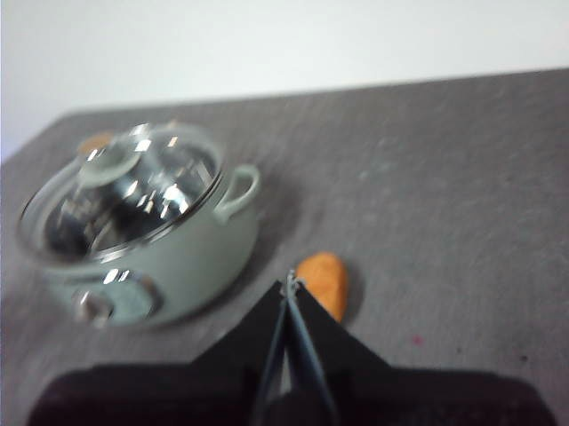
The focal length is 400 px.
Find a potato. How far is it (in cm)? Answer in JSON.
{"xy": [324, 282], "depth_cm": 39.0}
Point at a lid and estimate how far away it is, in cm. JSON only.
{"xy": [124, 191], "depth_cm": 53.6}
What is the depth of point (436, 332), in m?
0.385
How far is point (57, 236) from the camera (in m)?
0.465
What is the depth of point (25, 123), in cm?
115.2
